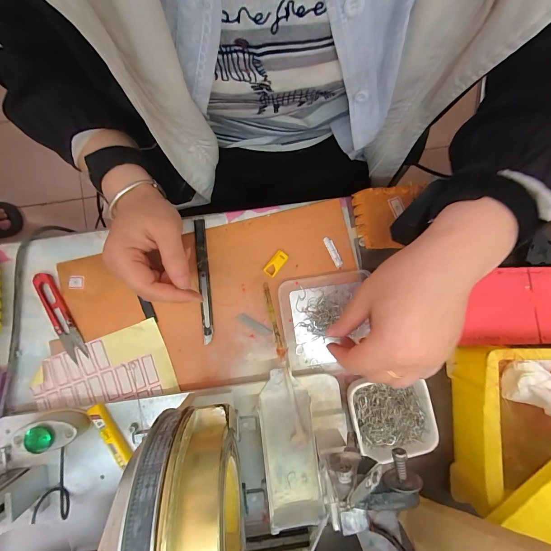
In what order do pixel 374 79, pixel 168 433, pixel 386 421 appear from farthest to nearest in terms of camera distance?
pixel 386 421 → pixel 374 79 → pixel 168 433

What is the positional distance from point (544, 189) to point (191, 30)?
262 mm

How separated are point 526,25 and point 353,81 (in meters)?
0.12

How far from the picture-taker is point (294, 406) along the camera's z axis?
294mm

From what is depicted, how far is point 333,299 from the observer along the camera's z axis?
1.071 ft

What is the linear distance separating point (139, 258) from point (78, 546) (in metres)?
0.30

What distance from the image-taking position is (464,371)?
0.30 meters

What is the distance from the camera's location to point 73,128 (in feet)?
0.92

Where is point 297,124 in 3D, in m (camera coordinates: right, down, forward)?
(0.026, -0.177, 0.345)

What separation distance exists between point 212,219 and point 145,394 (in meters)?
0.20

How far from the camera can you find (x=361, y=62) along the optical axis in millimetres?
240

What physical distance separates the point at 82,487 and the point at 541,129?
0.49 m

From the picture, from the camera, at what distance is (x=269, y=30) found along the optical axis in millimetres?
215

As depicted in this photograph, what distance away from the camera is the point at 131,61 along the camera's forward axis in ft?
0.67

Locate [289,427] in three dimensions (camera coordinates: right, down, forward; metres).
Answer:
(0.015, 0.156, 0.299)

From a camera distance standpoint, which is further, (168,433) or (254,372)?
(254,372)

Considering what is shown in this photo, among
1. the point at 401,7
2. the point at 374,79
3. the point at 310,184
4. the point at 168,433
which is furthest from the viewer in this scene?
the point at 310,184

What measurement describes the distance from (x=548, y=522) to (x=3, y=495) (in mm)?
457

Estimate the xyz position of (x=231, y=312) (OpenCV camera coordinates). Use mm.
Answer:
(-48, 41, 325)

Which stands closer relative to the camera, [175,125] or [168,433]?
[168,433]

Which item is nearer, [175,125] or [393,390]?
[175,125]

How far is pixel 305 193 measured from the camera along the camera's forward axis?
460mm

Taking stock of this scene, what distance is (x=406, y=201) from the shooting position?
1.099 ft
